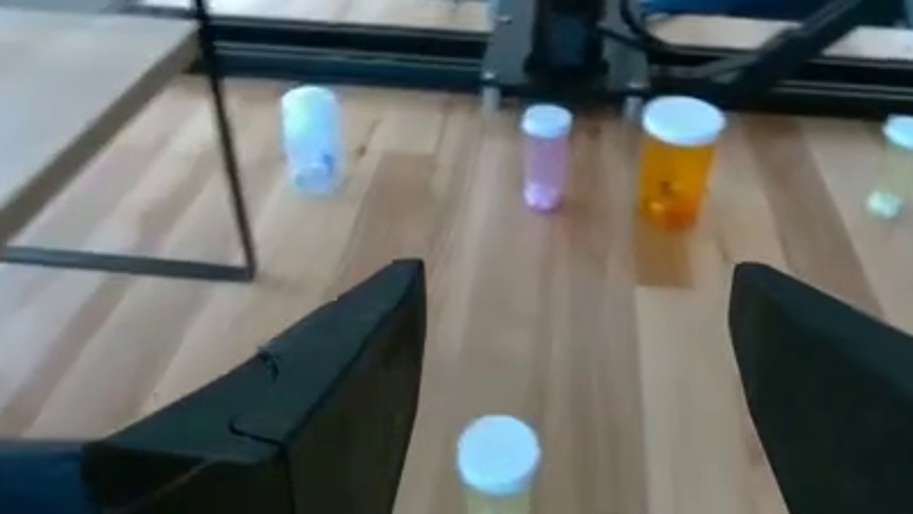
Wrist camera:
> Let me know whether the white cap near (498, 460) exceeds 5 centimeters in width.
no
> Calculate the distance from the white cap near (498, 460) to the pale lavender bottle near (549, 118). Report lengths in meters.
0.229 meters
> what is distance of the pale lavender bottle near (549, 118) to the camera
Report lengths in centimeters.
43.5 centimeters
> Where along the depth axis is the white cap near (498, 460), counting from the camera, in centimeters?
24.6 centimeters
